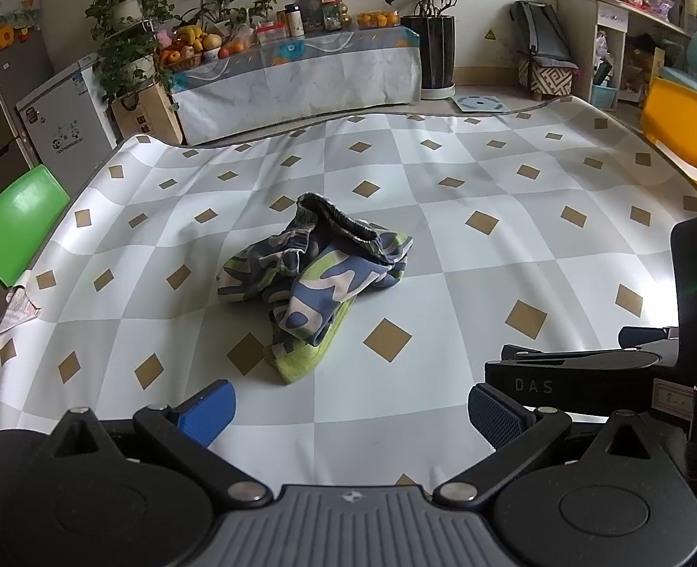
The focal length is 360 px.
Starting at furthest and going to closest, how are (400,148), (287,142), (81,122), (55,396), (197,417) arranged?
(81,122), (287,142), (400,148), (55,396), (197,417)

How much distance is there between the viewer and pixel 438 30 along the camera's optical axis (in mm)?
1418

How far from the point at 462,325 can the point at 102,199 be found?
85.9 cm

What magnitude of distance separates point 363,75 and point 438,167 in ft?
3.66

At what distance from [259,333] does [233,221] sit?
319 millimetres

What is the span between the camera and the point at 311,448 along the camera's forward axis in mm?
332

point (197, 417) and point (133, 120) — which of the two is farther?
point (133, 120)

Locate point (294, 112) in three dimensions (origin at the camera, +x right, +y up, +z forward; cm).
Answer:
(-27.0, 85.7, 164.5)

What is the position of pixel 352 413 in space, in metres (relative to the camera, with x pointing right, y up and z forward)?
(0.004, -0.133, 0.353)

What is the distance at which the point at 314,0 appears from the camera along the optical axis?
1455 millimetres

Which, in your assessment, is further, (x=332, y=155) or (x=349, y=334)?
(x=332, y=155)

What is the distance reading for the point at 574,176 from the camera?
2.020 ft

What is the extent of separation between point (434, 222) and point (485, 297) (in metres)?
0.16

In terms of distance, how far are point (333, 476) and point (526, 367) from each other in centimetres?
23.7

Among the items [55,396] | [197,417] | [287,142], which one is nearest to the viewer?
[197,417]

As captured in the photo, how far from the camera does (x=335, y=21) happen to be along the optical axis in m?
1.49

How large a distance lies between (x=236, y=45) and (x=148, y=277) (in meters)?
1.49

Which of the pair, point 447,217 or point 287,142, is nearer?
point 447,217

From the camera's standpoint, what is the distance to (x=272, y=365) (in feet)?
1.32

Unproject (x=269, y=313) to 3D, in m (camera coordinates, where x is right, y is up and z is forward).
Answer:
(-0.102, -0.038, 0.456)

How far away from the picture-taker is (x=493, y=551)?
1.62 inches

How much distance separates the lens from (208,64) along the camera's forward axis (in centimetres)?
142.0

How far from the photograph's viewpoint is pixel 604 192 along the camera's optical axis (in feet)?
1.85
